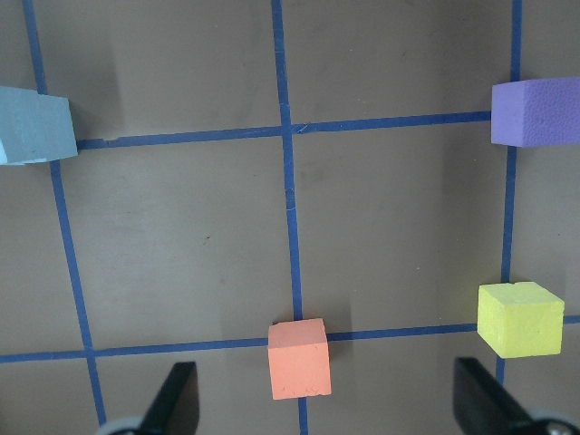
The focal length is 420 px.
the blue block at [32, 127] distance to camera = 367 millimetres
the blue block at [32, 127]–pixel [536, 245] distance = 521 millimetres
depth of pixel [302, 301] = 479 millimetres
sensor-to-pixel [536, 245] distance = 468 millimetres
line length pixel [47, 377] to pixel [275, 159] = 373 millimetres
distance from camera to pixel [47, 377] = 496 millimetres
